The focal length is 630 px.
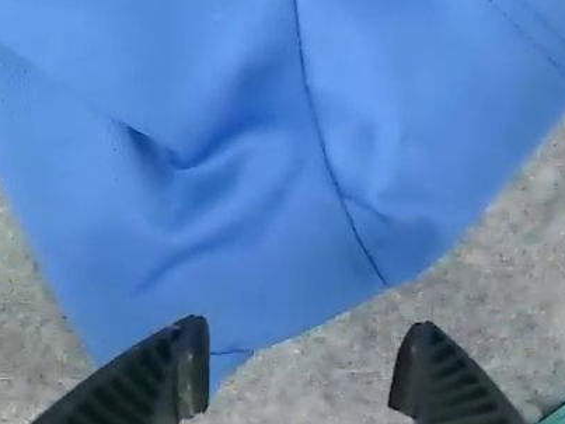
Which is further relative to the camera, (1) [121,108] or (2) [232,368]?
(2) [232,368]

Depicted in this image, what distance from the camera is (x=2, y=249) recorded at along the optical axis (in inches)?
7.71

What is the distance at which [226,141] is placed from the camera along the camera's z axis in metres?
0.197

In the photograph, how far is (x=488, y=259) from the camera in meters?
0.229

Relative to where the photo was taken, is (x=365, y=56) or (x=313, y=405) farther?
(x=313, y=405)

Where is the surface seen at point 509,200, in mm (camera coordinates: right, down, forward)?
(78, -4, 222)

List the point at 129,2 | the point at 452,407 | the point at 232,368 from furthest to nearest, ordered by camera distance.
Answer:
the point at 232,368 → the point at 129,2 → the point at 452,407

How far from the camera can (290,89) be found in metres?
0.195

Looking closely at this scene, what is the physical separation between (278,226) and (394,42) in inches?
2.67

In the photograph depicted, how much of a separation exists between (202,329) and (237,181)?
2.99 inches

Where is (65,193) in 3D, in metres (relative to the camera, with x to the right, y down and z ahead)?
(-0.067, -0.006, 0.194)

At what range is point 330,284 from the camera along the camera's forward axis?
0.221 m

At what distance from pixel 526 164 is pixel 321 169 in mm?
71

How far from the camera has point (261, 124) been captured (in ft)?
0.648

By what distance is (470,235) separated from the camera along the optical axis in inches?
8.83

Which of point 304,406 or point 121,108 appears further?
point 304,406

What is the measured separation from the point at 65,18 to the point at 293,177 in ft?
0.270

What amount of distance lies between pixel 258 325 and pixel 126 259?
52 millimetres

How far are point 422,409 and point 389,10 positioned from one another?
12.8cm

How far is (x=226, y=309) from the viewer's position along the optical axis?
0.713 ft

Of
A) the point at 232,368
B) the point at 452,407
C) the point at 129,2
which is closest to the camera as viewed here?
the point at 452,407

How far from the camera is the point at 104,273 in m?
0.205

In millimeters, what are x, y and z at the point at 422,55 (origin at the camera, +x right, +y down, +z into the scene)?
(43, -48, 200)
